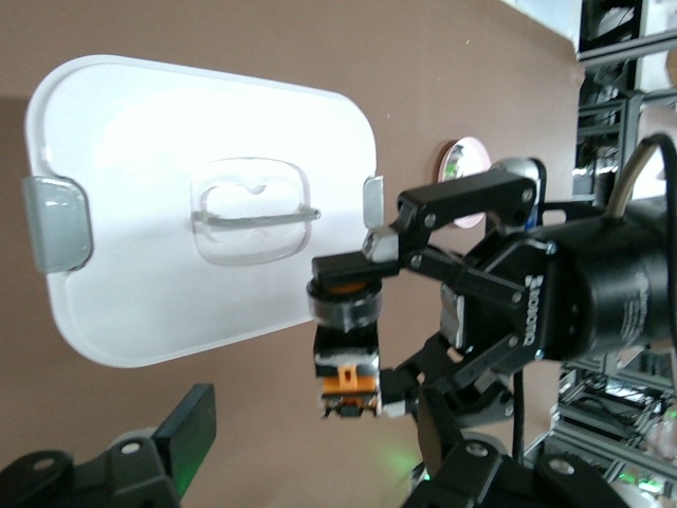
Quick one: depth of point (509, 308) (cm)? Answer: roughly 20.4 cm
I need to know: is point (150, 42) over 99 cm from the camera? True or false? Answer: false
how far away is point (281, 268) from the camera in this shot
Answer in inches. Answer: roughly 16.0 in
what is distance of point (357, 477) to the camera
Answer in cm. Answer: roughly 74.1 cm
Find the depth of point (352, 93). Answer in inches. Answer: roughly 25.1 in
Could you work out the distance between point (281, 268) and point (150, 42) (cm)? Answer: roughly 28.9 cm
